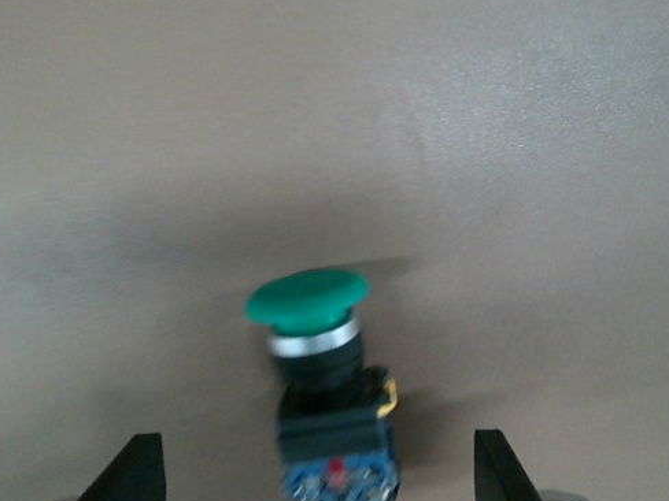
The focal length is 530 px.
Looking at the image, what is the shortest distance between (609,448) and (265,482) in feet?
0.424

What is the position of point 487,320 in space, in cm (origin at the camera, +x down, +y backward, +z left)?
(2.5, -18.8, -5.5)

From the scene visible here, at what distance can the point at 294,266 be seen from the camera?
0.619 feet

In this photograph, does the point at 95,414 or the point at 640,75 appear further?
the point at 95,414

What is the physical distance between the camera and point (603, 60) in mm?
173

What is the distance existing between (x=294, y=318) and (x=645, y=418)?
13.5 centimetres

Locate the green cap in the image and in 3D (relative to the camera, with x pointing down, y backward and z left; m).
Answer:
(310, 297), at (0.015, -0.167, 0.007)

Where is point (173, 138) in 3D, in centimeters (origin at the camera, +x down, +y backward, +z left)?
(-3.8, -18.4, 5.5)

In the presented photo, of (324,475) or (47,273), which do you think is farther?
(47,273)

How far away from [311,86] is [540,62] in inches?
3.04

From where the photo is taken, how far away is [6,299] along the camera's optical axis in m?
0.195

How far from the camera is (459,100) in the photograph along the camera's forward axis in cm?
17.7

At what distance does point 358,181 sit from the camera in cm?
18.3

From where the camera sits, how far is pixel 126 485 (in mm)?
127

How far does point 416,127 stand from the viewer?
0.179 metres

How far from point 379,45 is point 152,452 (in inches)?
5.60

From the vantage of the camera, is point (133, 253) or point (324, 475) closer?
point (324, 475)

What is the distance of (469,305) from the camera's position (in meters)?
0.187
